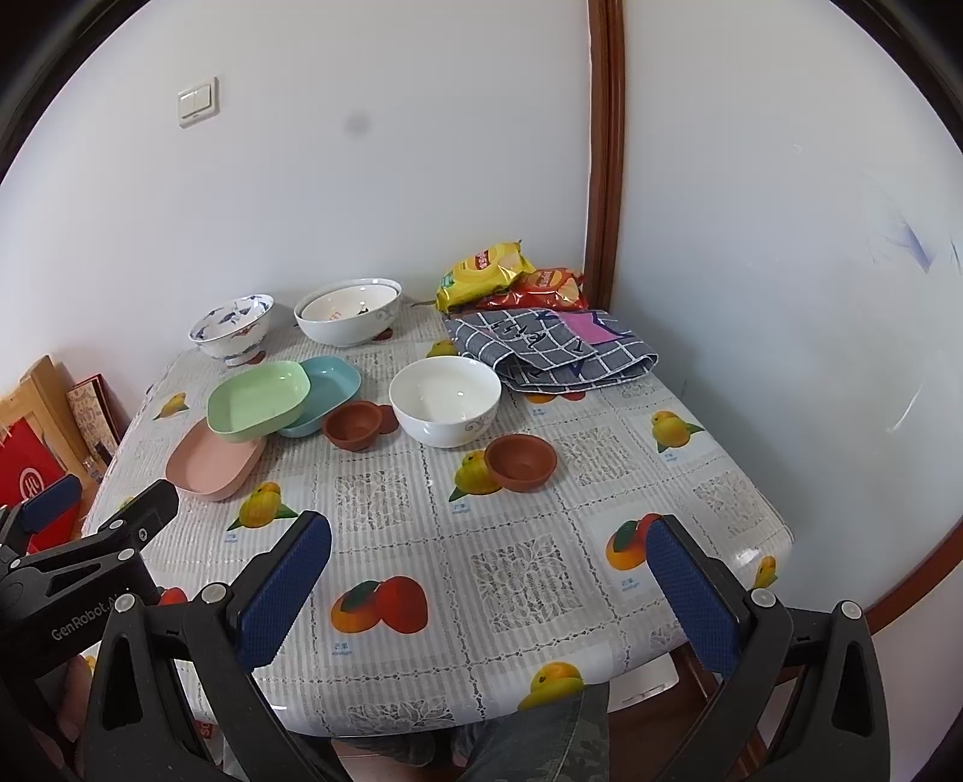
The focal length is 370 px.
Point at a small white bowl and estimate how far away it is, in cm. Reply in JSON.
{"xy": [443, 400], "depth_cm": 44.7}
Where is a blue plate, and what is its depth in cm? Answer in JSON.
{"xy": [336, 381], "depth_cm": 49.8}
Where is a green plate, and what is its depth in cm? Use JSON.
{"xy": [256, 403], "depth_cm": 41.9}
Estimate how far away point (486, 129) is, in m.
0.566
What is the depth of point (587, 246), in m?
0.770
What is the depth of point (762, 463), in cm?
45.2
